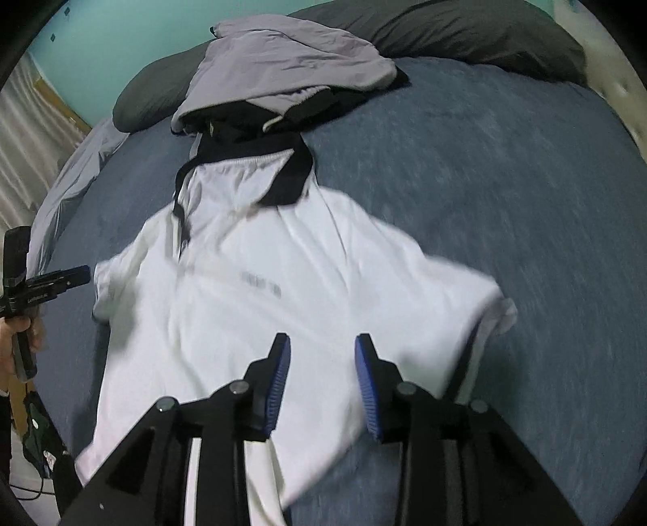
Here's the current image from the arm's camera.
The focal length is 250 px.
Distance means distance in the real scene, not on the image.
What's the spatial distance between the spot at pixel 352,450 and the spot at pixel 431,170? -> Estimated: 0.314 meters.
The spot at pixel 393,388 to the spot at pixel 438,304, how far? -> Around 0.140 meters, point to point.
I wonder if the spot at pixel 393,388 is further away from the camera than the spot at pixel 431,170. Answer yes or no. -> no
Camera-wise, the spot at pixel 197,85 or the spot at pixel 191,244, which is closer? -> Looks like the spot at pixel 191,244.
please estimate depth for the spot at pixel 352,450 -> 0.170 meters.
